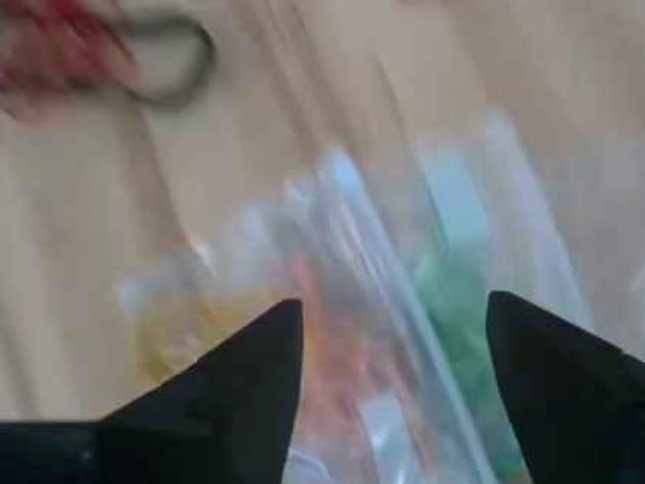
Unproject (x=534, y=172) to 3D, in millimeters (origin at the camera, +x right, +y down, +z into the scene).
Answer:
(107, -35, 239)

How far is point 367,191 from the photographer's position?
0.248 m

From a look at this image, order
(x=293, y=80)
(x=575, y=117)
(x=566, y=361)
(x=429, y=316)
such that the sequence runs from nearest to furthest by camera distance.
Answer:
(x=566, y=361), (x=429, y=316), (x=575, y=117), (x=293, y=80)

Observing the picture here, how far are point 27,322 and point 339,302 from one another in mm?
179

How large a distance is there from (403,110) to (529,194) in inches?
3.14

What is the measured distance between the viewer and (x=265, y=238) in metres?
0.260

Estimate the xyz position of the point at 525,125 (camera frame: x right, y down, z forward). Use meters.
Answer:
(0.105, -0.060, 0.246)

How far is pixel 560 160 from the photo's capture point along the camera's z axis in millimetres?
239

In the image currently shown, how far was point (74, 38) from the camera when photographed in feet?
0.974

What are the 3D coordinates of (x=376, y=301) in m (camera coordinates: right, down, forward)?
(0.025, 0.027, 0.226)

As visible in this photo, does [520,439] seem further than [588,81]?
No

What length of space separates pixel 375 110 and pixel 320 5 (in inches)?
2.79

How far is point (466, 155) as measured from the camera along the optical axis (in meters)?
0.240

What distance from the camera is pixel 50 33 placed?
0.300 meters

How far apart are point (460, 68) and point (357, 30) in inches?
2.41

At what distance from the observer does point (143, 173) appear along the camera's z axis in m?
0.280

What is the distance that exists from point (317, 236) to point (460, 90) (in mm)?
108

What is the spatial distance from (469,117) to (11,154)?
0.869 ft

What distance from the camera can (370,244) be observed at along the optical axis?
23.1 centimetres

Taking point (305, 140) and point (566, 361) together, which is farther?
point (305, 140)

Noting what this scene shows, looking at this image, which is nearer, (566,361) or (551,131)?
(566,361)

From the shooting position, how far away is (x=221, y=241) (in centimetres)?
26.6

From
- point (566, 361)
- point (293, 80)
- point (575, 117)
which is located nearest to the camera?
point (566, 361)
